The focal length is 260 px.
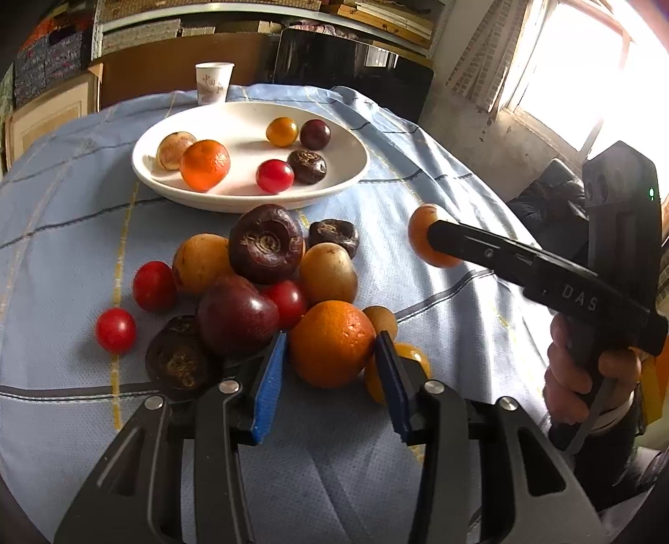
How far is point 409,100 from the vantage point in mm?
1259

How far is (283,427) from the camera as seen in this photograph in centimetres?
11.5

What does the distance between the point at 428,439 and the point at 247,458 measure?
9.2 centimetres

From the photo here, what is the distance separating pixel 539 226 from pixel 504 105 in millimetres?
768

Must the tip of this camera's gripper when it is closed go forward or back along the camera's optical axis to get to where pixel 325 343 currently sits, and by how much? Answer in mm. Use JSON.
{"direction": "back", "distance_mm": 22}

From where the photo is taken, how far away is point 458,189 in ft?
1.14

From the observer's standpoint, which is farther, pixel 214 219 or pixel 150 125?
pixel 150 125

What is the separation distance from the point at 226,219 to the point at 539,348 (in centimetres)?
32.7

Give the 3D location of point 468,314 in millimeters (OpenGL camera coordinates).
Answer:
(115, -32, -192)

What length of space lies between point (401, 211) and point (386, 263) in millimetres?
87

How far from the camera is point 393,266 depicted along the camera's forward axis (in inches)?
8.39

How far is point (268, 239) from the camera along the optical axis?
124 millimetres

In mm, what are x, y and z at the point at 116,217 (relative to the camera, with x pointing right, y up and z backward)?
(-193, 52, -167)

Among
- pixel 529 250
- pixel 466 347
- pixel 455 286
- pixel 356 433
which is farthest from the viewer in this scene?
pixel 455 286

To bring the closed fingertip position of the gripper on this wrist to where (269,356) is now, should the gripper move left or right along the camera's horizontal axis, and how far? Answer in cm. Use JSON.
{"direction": "left", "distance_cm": 2.3}

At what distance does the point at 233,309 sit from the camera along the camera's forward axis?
102mm

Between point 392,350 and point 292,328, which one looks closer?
point 392,350

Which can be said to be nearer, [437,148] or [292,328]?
[292,328]

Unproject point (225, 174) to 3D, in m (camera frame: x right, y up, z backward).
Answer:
(-0.090, 0.086, -0.195)

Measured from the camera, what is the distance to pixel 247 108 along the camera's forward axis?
30.1 centimetres

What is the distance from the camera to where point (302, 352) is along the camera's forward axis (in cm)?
11.1

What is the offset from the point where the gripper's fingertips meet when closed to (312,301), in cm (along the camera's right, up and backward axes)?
(-1.0, 2.0, -1.7)

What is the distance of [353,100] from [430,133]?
126.1 centimetres

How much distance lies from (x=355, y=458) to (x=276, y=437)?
0.04 meters

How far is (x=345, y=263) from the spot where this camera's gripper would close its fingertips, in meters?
0.05

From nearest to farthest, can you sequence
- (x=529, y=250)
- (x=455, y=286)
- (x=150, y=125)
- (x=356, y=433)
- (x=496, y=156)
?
(x=529, y=250) < (x=356, y=433) < (x=455, y=286) < (x=150, y=125) < (x=496, y=156)

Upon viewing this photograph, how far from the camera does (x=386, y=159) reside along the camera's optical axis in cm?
34.6
